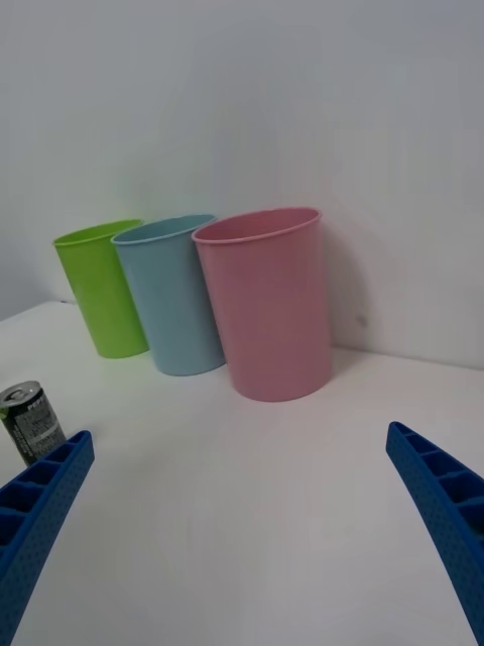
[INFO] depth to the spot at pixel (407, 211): 19 in
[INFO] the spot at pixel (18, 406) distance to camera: 17 in
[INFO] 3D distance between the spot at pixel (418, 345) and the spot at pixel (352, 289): 5 in
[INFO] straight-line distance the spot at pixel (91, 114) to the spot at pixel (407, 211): 23 in
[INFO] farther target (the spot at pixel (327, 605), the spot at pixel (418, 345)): the spot at pixel (418, 345)
